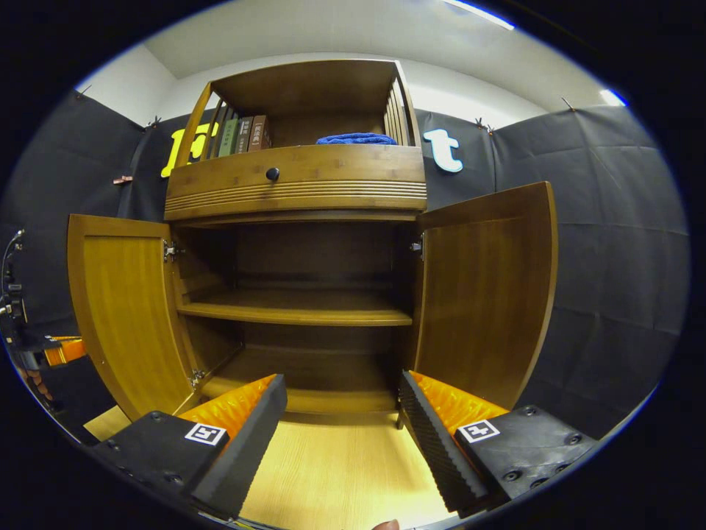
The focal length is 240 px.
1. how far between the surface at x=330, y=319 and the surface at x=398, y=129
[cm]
About 59.3 cm.
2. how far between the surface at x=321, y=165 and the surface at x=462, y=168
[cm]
About 90.3 cm.
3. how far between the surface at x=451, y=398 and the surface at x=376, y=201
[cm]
About 36.6 cm.
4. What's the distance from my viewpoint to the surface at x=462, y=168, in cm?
Maybe 98.3 cm.
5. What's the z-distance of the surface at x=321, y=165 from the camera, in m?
Approximately 0.396 m.
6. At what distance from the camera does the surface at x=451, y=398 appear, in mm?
Maybe 97 mm.
